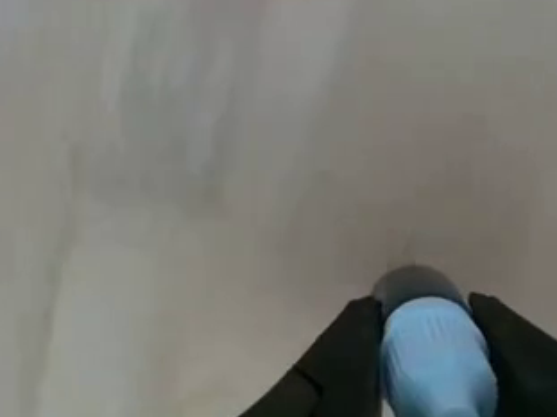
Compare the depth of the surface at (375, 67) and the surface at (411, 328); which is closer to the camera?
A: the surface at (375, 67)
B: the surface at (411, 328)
B: the surface at (411, 328)
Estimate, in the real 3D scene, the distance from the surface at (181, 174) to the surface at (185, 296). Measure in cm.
3 cm
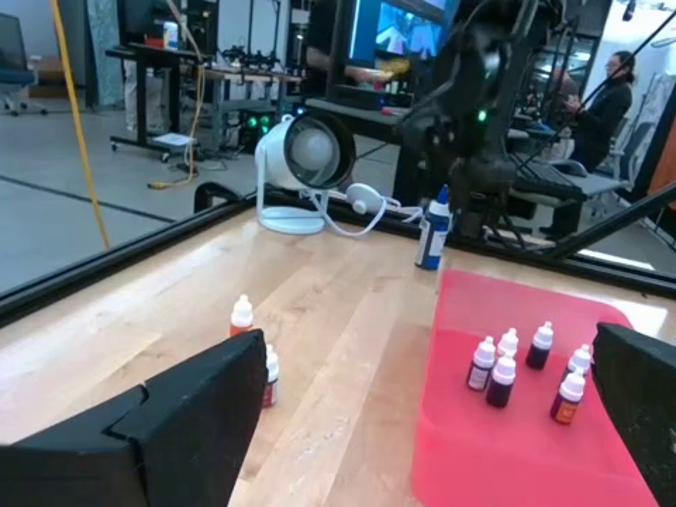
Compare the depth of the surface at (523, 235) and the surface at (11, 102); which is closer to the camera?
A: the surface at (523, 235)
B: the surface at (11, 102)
A: the surface at (523, 235)
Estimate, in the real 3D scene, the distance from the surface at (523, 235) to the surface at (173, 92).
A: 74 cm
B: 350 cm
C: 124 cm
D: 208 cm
B: 350 cm
